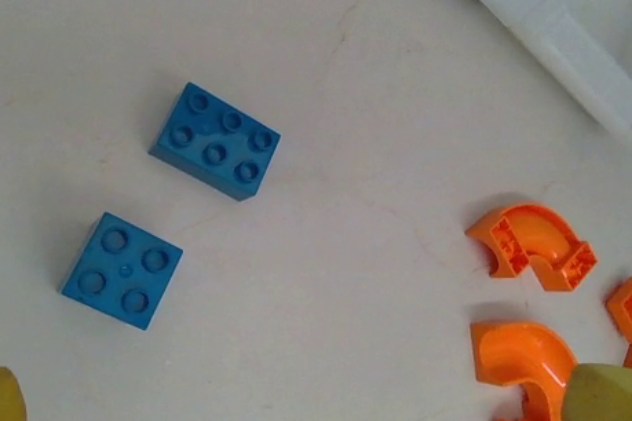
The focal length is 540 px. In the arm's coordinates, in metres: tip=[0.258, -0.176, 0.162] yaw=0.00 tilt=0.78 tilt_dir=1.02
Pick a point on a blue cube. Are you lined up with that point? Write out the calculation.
Blue cube: at (121, 273)
Where the gripper would land if lowered vertically: (130, 343)
Error right in the picture ≈ -0.011 m
Error up in the picture ≈ 0.026 m
Picture right, in the arm's axes = (cos(yaw), sin(yaw)) = (cos(0.00), sin(0.00)) = (1.000, 0.000)
Picture up, in the arm's axes = (-sin(yaw), cos(yaw)) = (0.000, 1.000)
Move = error right × picture right + error up × picture up = -0.011 × (1.000, 0.000) + 0.026 × (0.000, 1.000) = (-0.011, 0.026) m
Goal = tip + move = (0.258, -0.176) + (-0.011, 0.026) = (0.247, -0.150) m
Distance to move = √((-0.011)² + 0.026²) = 0.028 m
Lined up (within 0.02 m)? 0.028 ≥ 0.02, so no
